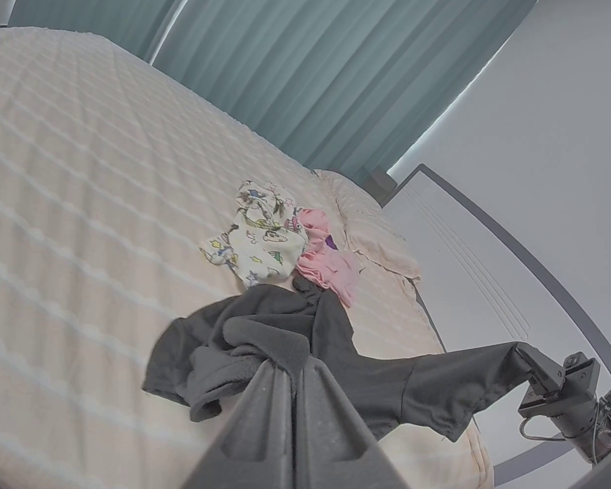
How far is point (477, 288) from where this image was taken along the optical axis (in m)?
0.82

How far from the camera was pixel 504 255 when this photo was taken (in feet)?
2.59

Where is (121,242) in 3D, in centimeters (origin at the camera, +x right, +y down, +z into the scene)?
(-28.5, 0.0, 34.0)

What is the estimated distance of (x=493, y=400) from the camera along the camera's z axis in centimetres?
21.5

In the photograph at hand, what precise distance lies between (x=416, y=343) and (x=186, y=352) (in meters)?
0.72

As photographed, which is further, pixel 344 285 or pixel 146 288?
pixel 344 285

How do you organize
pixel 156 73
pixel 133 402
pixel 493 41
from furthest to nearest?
pixel 493 41 > pixel 156 73 > pixel 133 402

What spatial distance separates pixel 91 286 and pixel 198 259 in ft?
0.62

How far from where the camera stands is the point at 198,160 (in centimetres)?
67.3

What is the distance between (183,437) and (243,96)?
5.637ft

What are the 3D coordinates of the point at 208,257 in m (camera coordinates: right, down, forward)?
(-0.176, 0.025, 0.445)

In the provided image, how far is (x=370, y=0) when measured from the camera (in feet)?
3.69

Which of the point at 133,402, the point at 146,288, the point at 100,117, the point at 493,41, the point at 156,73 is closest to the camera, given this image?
the point at 133,402

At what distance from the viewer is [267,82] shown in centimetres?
141.5

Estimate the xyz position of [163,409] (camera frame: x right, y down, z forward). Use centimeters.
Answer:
(-15.8, 19.0, 23.7)

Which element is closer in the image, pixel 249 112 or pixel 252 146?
pixel 252 146

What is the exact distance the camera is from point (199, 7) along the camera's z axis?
1.09 m

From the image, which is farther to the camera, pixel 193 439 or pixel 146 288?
pixel 146 288

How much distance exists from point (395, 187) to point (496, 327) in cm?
108.5

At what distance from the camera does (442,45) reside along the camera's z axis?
50.26 inches

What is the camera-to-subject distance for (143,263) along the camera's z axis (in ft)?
1.14

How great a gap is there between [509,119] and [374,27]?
957 millimetres

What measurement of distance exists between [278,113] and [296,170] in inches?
23.83
